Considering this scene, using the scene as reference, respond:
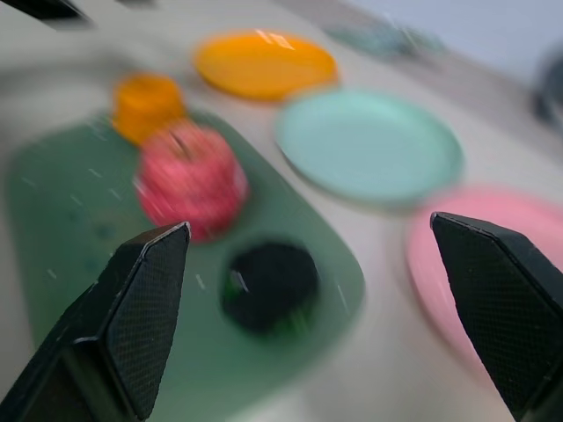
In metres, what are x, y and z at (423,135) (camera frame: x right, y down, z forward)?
(0.161, -0.082, 0.381)

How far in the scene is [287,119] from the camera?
0.390m

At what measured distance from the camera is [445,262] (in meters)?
0.093

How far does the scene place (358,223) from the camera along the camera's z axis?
0.968ft

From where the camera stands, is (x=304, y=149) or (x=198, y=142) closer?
(x=198, y=142)

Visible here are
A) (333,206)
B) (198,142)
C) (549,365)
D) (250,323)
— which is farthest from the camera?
(333,206)

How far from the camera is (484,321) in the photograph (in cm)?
7.7

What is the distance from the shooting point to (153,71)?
0.454 meters

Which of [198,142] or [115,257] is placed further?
[198,142]

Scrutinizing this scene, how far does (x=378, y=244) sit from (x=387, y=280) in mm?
33

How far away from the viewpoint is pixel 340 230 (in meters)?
0.287

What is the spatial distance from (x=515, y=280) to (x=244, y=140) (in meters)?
0.317

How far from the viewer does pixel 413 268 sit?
25.3 cm

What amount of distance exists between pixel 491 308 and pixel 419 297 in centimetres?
18.6

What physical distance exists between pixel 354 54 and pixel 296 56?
11.0 centimetres

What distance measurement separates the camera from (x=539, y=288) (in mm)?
62

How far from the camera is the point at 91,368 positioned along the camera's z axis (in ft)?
0.182

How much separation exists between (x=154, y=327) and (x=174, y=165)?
0.161 metres

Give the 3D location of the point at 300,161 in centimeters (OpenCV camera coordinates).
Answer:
(2.3, -4.8, 34.4)

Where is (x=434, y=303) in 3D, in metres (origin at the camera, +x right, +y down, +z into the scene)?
(0.107, 0.064, 0.235)

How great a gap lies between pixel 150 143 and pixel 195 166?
38 millimetres

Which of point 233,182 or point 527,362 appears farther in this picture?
point 233,182

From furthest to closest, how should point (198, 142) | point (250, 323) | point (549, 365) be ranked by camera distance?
point (198, 142)
point (250, 323)
point (549, 365)
